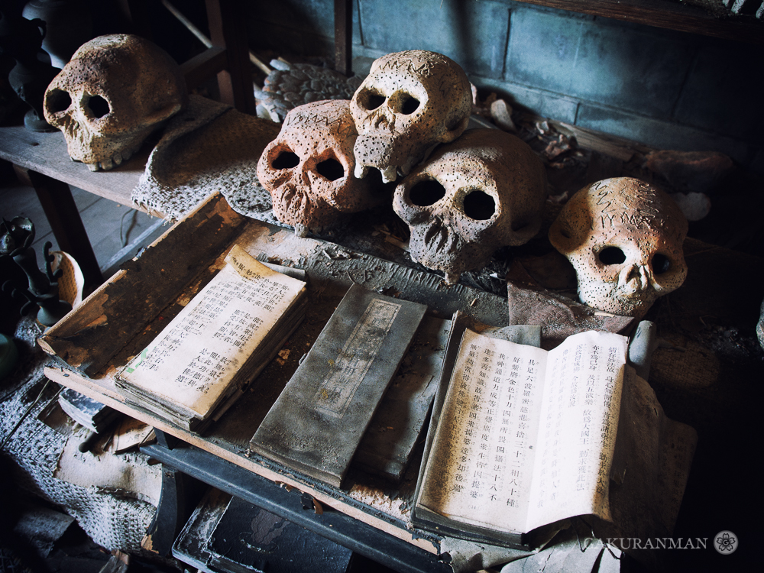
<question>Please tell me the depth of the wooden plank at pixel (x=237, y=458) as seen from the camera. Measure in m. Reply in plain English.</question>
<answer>Along the camera's viewing axis, the wooden plank at pixel (x=237, y=458) is 0.763 meters out.</answer>
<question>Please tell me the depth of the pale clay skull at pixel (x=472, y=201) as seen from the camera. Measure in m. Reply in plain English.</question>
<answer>Along the camera's viewing axis, the pale clay skull at pixel (x=472, y=201) is 0.913 meters out.</answer>
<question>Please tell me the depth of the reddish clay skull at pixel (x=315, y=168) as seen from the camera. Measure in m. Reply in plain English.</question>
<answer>Along the camera's viewing axis, the reddish clay skull at pixel (x=315, y=168) is 0.957 meters out.</answer>
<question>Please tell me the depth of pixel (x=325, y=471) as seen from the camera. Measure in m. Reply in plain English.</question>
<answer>Along the camera's viewing axis, pixel (x=325, y=471) is 0.690 meters out.</answer>
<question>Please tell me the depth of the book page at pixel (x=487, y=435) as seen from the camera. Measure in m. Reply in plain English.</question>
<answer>Along the camera's viewing axis, the book page at pixel (x=487, y=435) is 0.697 meters out.</answer>
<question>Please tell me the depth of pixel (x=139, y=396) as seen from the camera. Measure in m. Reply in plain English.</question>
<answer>Along the camera's viewing axis, pixel (x=139, y=396) is 0.749 meters out.</answer>
